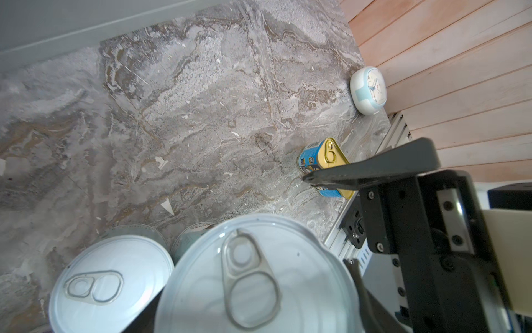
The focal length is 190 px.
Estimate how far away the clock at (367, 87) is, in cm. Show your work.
Real span: about 9.5 cm
Endpoints: (361, 69), (376, 112)
Span in pixels = sqrt((376 - 361)^2 + (112 - 69)^2) = 46 px
Distance from the camera = focal length * real span / span in pixels = 190 * 9.5 / 46 = 39.2 cm
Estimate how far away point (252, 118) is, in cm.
28.7
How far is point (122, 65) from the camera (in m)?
0.206
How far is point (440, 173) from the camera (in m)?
0.127
